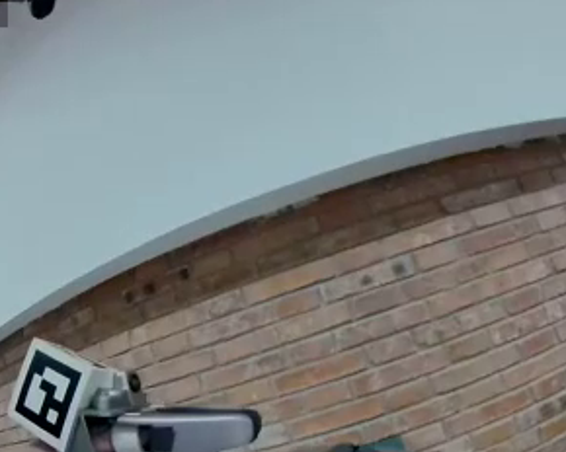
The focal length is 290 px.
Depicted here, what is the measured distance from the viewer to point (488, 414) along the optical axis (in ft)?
1.590

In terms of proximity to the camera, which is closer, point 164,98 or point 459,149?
point 459,149

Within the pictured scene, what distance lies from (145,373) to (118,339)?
133mm

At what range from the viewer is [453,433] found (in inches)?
19.42

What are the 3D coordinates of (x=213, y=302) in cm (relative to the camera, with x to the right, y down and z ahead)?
(-18.2, 19.0, 74.8)

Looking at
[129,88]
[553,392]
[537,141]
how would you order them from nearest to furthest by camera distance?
[553,392]
[537,141]
[129,88]

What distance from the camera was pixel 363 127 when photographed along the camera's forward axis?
2.114ft

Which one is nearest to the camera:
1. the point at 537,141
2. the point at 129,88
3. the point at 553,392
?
the point at 553,392

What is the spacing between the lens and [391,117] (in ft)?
2.091

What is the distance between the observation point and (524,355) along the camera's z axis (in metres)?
0.507

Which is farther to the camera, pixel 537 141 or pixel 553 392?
pixel 537 141

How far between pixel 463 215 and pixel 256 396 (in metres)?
0.693

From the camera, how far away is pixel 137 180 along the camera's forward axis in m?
0.756

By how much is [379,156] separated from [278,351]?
505mm

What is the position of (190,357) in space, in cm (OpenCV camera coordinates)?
(-25.3, 32.6, 71.9)

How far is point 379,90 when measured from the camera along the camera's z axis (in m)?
0.667

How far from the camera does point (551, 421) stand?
1.394 ft

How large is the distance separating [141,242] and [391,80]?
691 millimetres

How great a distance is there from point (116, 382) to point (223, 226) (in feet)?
1.747

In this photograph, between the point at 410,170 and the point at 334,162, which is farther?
the point at 410,170

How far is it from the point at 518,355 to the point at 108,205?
110.2cm

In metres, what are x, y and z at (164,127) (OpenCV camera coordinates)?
(-0.307, -0.259, 0.786)

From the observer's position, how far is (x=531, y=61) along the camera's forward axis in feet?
2.008
